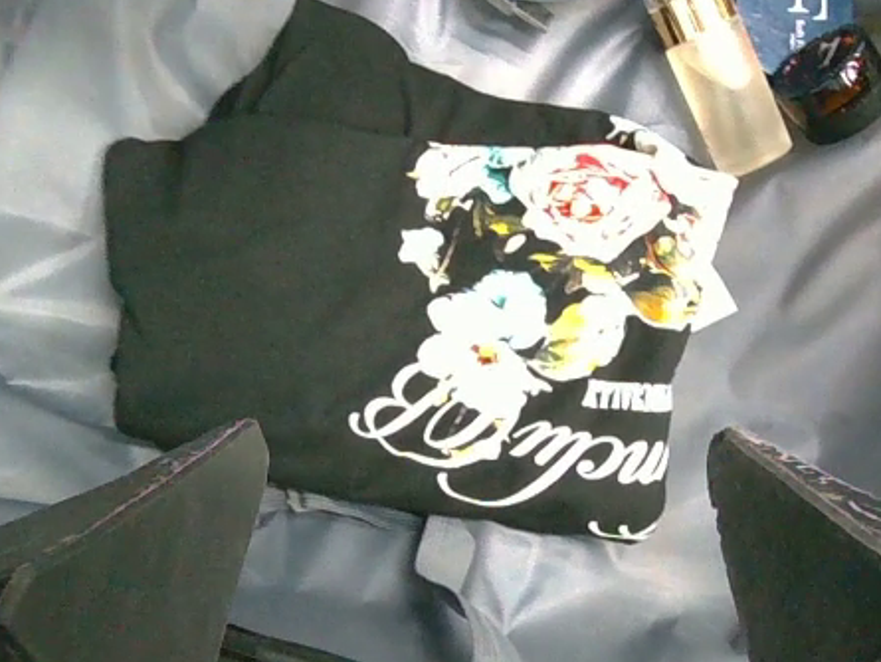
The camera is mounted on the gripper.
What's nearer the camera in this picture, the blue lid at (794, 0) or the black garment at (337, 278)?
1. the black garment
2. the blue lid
1
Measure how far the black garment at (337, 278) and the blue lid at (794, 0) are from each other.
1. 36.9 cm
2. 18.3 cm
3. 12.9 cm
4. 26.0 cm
4
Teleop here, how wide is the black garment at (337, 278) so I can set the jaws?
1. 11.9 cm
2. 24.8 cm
2
